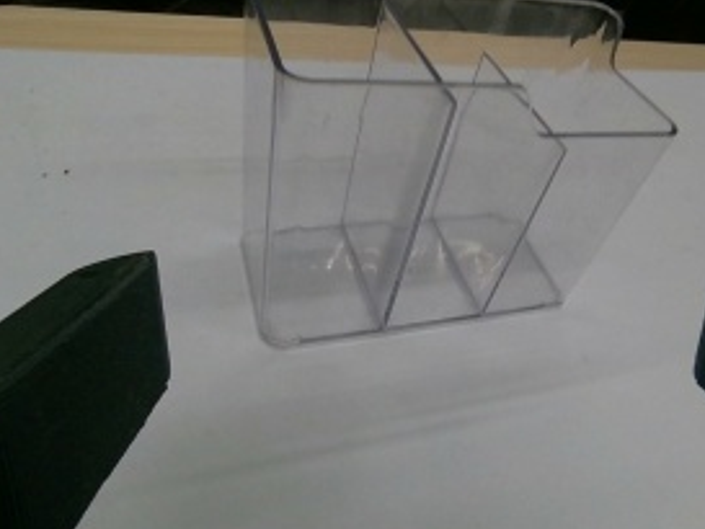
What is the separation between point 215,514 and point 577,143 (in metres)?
0.148

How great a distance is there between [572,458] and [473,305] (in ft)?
0.206

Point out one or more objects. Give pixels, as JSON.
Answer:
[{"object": "clear organizer", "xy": [429, 179]}]

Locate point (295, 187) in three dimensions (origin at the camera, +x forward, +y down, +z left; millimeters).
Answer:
(156, -21, 15)

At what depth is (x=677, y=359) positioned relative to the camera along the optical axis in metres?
0.209

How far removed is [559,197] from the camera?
0.179 m

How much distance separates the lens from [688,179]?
0.969 feet

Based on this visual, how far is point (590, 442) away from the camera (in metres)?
0.182

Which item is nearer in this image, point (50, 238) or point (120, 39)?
point (50, 238)

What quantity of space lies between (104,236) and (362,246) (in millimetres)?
107

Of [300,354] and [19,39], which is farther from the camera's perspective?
[19,39]

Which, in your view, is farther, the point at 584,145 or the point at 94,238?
the point at 94,238

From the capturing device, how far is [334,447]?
6.75 inches

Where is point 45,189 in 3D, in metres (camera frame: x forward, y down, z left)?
(0.234, -0.030, 0.123)

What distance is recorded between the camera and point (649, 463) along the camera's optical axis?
7.02 inches

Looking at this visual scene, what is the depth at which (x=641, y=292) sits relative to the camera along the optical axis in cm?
23.2

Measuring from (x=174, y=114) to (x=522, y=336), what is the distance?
195 millimetres

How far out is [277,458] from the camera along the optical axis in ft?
0.551
